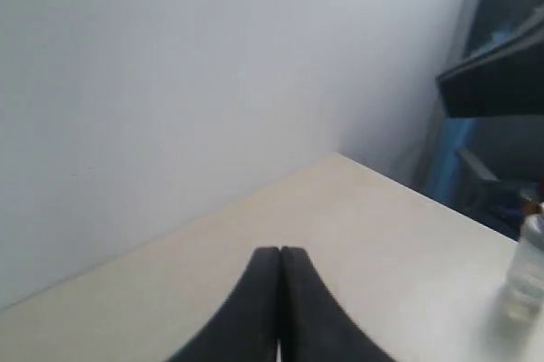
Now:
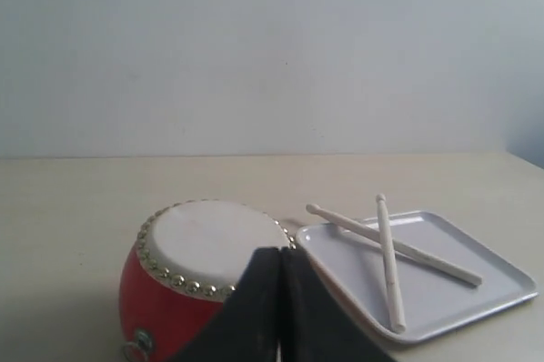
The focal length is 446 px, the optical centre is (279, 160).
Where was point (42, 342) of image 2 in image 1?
out of view
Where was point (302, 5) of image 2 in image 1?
[77, 115]
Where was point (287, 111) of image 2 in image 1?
[96, 221]
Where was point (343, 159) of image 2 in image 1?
[178, 240]
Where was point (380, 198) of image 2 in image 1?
hidden
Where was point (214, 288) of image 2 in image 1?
out of view
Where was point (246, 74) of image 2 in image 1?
[25, 209]
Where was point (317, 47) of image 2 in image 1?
[113, 148]
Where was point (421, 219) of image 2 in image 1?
hidden
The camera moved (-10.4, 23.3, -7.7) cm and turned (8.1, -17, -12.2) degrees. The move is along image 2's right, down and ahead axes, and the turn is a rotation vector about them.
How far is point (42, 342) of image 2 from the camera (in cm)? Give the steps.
Same point in image 1: out of view, so can't triangulate
Depth by eye ~ 35.6 cm
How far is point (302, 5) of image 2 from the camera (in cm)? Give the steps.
Same point in image 1: (77, 115)
Lens distortion: small
Without the rotation = (77, 115) rotated by (-8.1, 17, 12.2) degrees = (228, 155)
Parallax in y = 155 - 5 = 150 px
Pixels from centre = 155 - 160 = -5 px
Depth = (focal length * move down - pixels from centre * move ahead) / parallax = (446 * 23.3 - (-5) * (-7.7)) / 150 = (10391.8 - 38.5) / 150 = 10353.3 / 150 = 69.0 cm
